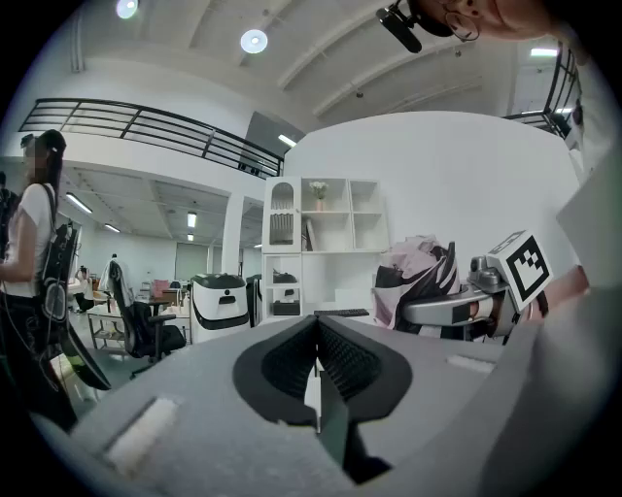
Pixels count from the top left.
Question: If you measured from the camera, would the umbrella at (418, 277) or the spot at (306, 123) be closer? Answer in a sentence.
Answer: Comparing the umbrella at (418, 277) with the spot at (306, 123), the nearer to the camera is the umbrella at (418, 277).

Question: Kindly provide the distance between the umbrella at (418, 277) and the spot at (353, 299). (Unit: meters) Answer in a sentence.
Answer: A string stretched from the umbrella at (418, 277) to the spot at (353, 299) would measure 1.19 m.

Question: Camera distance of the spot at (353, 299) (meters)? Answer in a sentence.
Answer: The range from the camera to the spot at (353, 299) is 1.24 m.

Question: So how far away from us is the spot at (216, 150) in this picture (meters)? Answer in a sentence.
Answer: The estimated depth of the spot at (216, 150) from the camera is 2.10 m.

